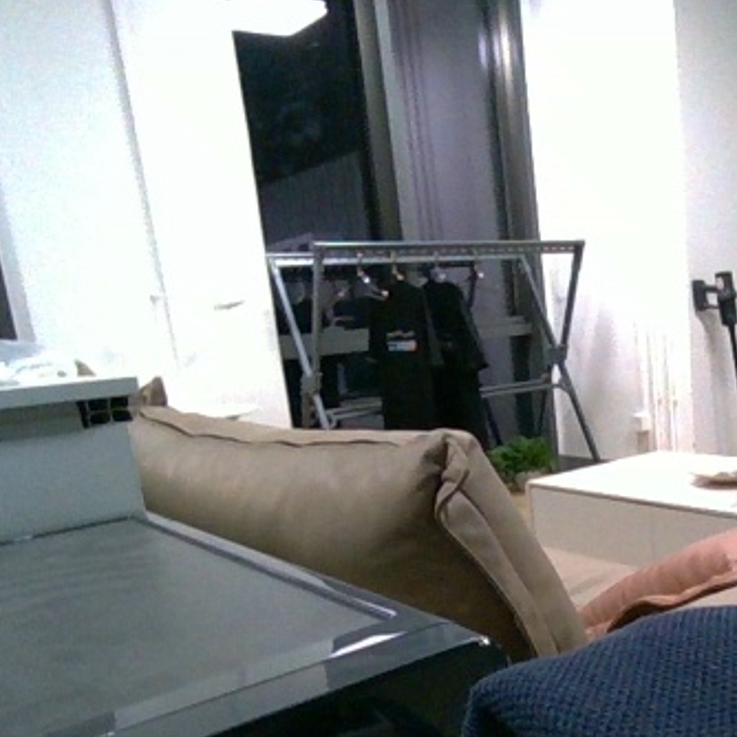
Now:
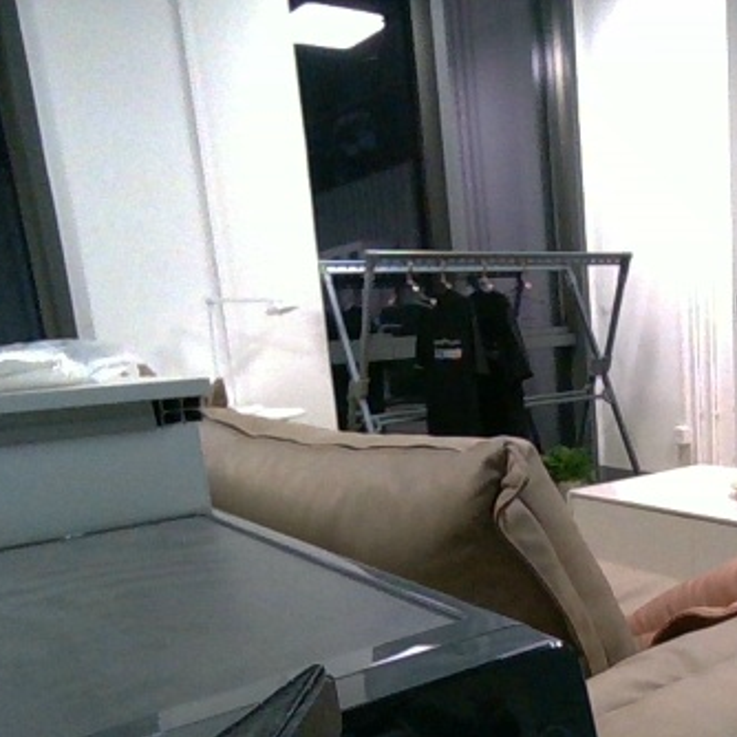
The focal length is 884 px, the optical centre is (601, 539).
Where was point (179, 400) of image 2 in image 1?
[106, 400]
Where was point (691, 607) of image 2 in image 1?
[645, 596]
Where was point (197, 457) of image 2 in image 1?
[128, 459]
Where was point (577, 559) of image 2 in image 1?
[522, 552]
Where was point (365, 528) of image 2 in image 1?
[306, 527]
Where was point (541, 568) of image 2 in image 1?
[486, 562]
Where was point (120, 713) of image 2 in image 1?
[23, 730]
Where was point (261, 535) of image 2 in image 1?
[193, 537]
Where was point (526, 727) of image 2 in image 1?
[451, 727]
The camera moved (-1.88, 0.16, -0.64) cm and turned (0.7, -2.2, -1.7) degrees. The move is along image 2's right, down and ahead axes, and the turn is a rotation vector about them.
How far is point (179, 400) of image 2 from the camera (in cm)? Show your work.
Match in image 1: (106, 400)
Lens distortion: small
Without the rotation = (106, 400) rotated by (-0.7, 2.2, 1.7) degrees = (155, 400)
Disparity in x = 155 - 179 = -24 px
Pixels from centre = 155 - 601 = -446 px
Depth = (focal length · move right - pixels from centre · move ahead) / disparity = (884 · (-1.88) - (-446) · (-0.64)) / (-24) = (-1661.92 - 285.44) / (-24) = -1947.36 / (-24) = 81.1 cm
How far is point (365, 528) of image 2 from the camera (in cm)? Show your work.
Match in image 1: (306, 527)
Lens distortion: small
Without the rotation = (306, 527) rotated by (-0.7, 2.2, 1.7) degrees = (344, 530)
Disparity in x = 344 - 365 = -21 px
Pixels from centre = 344 - 601 = -257 px
Depth = (focal length · move right - pixels from centre · move ahead) / disparity = (884 · (-1.88) - (-257) · (-0.64)) / (-21) = (-1661.92 - 164.48) / (-21) = -1826.4 / (-21) = 87.0 cm
